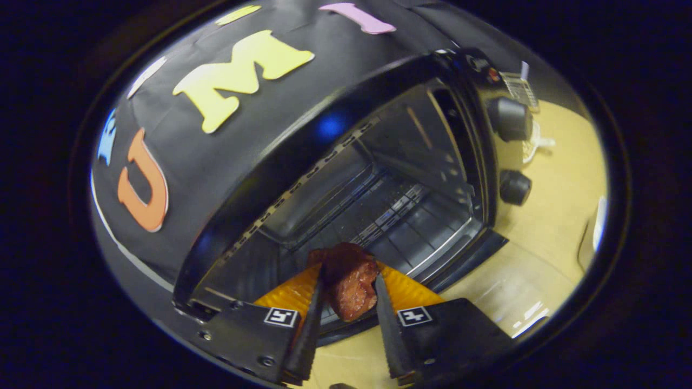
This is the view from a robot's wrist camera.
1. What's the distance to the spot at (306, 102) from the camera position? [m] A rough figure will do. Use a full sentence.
In this image, the depth of the spot at (306, 102) is roughly 0.35 m.
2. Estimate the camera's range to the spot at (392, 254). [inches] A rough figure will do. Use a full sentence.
From the lens, the spot at (392, 254) is about 7 in away.
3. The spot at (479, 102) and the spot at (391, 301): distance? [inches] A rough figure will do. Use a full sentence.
The spot at (479, 102) and the spot at (391, 301) sit about 5 in from each other.
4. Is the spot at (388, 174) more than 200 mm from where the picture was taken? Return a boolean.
true
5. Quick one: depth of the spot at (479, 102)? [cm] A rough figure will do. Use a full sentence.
The camera is separated from the spot at (479, 102) by 6 cm.
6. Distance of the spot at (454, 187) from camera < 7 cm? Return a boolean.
false
